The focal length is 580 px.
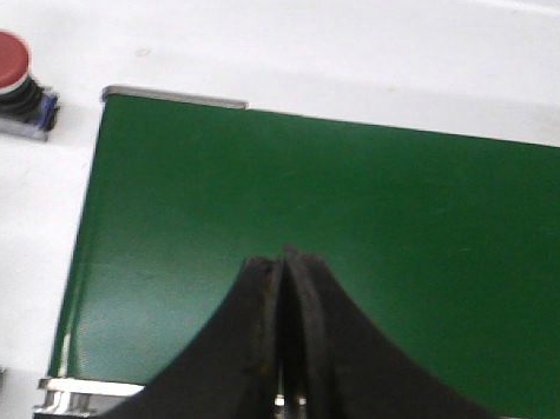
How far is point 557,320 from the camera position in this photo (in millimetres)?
302

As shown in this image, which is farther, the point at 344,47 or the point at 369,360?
the point at 344,47

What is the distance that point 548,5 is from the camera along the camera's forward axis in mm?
463

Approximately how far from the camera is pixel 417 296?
29.8cm

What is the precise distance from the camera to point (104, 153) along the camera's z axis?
11.86 inches

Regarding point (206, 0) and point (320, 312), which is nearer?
point (320, 312)

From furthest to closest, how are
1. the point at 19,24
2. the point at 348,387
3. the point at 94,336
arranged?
1. the point at 19,24
2. the point at 94,336
3. the point at 348,387

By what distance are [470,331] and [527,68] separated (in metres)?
0.240

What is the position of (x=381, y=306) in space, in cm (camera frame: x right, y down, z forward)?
(5.0, 4.8, 29.4)

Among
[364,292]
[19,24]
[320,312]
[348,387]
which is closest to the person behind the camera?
[348,387]

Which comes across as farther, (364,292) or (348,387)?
(364,292)

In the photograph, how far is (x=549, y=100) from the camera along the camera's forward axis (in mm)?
430

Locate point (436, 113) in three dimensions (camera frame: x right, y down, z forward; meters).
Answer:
(0.113, -0.069, 0.414)

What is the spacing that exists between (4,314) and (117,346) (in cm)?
10.4

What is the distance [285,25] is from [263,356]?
378 mm

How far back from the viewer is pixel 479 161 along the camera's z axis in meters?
0.327

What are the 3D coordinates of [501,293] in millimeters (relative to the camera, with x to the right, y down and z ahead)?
(114, 43, 304)

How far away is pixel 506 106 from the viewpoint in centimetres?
42.4

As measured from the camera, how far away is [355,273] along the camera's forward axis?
29.7 centimetres

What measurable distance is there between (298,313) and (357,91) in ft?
1.091

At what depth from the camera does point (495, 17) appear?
0.453m

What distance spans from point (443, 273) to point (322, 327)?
0.229 m

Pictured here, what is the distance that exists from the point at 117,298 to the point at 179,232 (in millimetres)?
43
